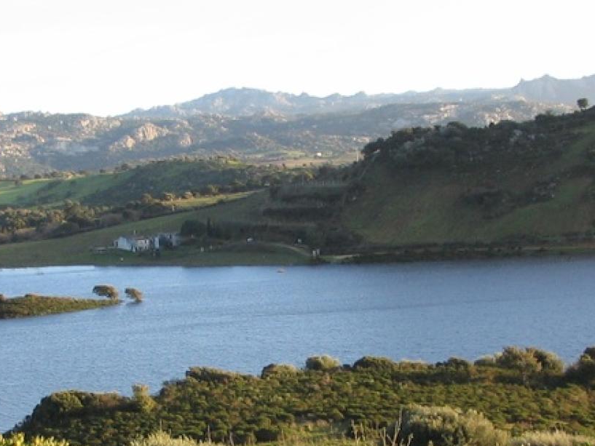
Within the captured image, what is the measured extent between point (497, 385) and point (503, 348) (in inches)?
428

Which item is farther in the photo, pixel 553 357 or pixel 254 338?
pixel 254 338

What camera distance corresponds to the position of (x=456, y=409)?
37410 mm

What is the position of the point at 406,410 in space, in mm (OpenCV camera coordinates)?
(3885, 6750, 37917)

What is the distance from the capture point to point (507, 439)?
1265 inches

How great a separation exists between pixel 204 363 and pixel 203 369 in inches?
356

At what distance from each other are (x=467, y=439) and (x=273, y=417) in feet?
33.8

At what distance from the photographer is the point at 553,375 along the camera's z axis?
48337 millimetres

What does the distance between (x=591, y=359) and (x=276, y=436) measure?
54.5 ft

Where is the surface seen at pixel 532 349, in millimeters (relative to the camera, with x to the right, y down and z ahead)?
(11422, 6191, 51873)

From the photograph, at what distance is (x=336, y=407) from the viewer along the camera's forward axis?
138 feet

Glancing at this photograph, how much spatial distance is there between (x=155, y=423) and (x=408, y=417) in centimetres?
1036

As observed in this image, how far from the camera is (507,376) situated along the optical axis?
48.1m

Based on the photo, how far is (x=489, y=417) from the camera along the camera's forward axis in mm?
39953

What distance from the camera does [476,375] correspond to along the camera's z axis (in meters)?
48.5

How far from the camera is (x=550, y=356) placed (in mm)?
50332

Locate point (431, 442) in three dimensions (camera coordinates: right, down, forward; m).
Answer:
(3.47, 5.71, 27.44)

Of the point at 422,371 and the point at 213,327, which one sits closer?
the point at 422,371

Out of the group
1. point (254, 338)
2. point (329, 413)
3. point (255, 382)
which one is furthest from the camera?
point (254, 338)

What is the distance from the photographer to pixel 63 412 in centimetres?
4260

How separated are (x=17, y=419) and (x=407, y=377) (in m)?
18.0

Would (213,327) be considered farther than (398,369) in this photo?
Yes

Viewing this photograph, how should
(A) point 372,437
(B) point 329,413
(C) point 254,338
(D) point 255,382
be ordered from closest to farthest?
1. (A) point 372,437
2. (B) point 329,413
3. (D) point 255,382
4. (C) point 254,338
